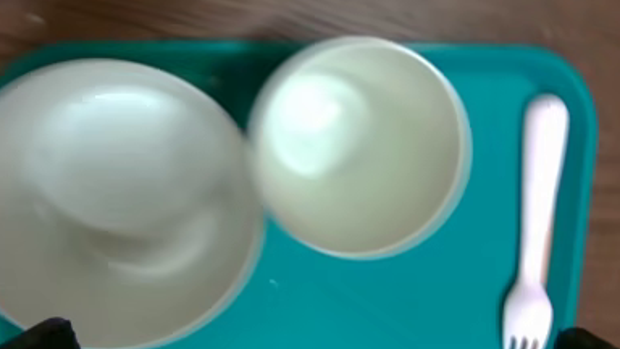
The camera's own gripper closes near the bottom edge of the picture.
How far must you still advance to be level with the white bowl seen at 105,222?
14.0 cm in the pointing direction.
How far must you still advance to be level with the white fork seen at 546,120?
18.4 cm in the pointing direction.
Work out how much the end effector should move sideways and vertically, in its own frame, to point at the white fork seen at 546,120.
You'd move 12.0 cm right and 2.9 cm down.
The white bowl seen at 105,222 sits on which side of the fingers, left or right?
That's left.
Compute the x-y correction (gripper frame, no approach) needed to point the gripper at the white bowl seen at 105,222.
The gripper should go 10.0 cm left and 6.4 cm down.
